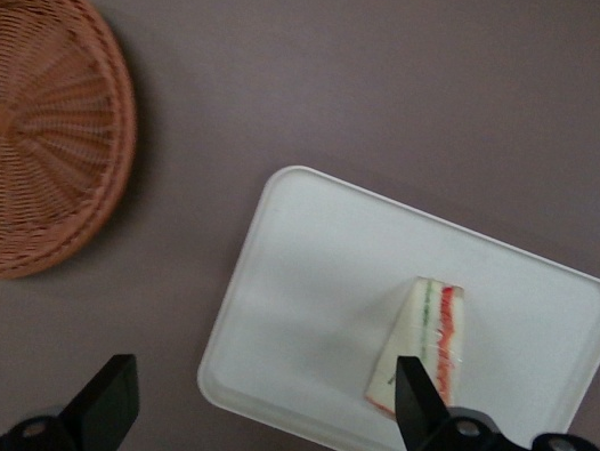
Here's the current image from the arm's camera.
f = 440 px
* **sensor-to-sandwich distance:** 0.430 metres
* **depth at the basket:** 0.429 metres
* **estimated depth of point [233, 16]:** 0.422 metres
